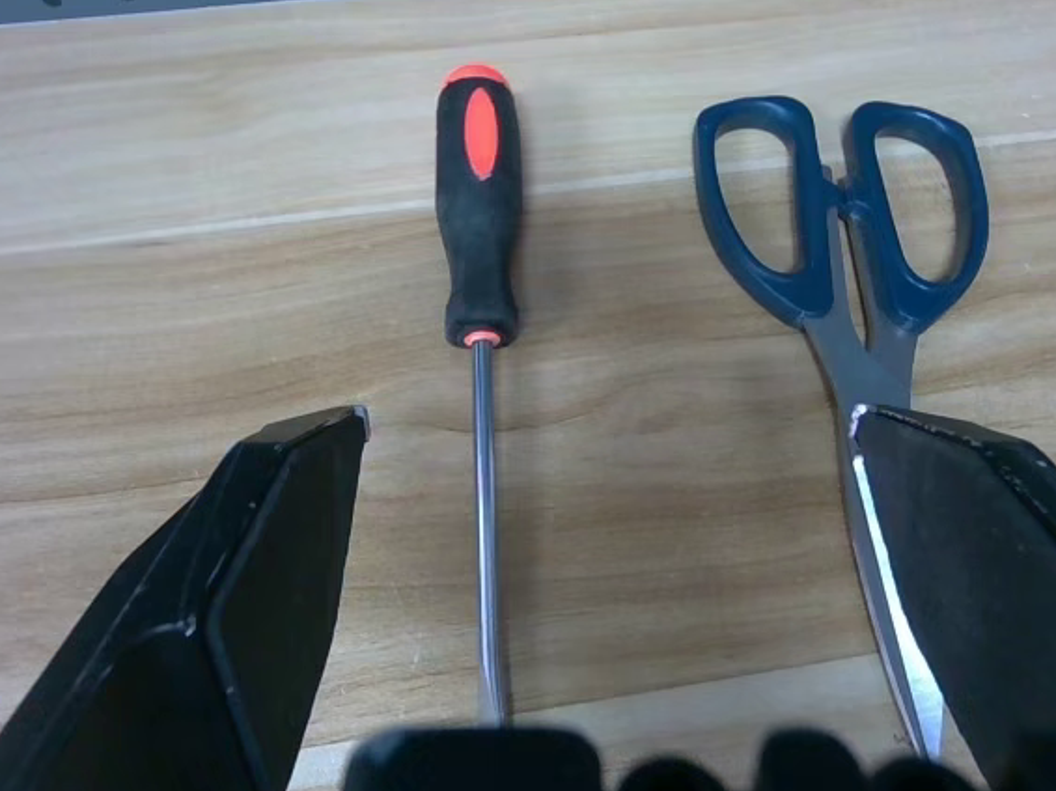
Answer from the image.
estimated width of the handle located at [797, 297]:
1.4 inches
camera range to the handle located at [797, 297]:
7.3 inches
distance the scissors located at [866, 372] to the handle located at [797, 297]:
1.0 inches
